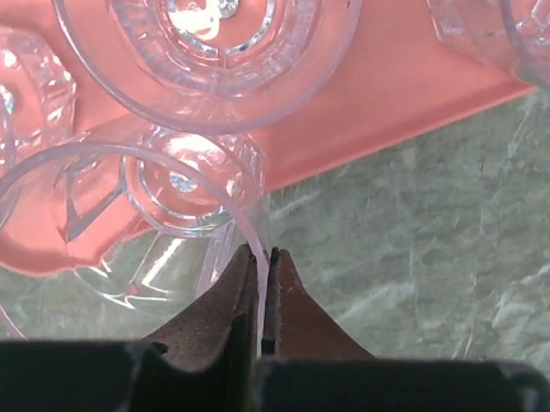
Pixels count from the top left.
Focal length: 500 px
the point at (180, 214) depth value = 24.0 cm
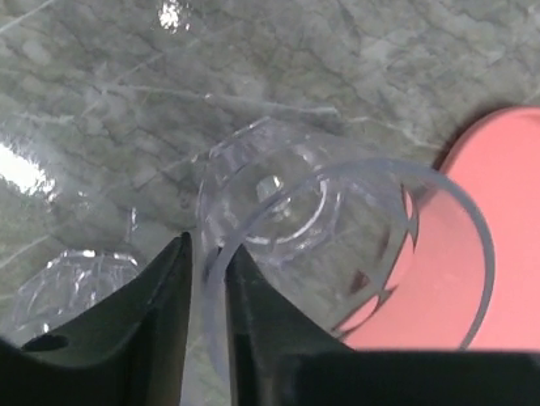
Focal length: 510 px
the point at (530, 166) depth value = 24.8 cm
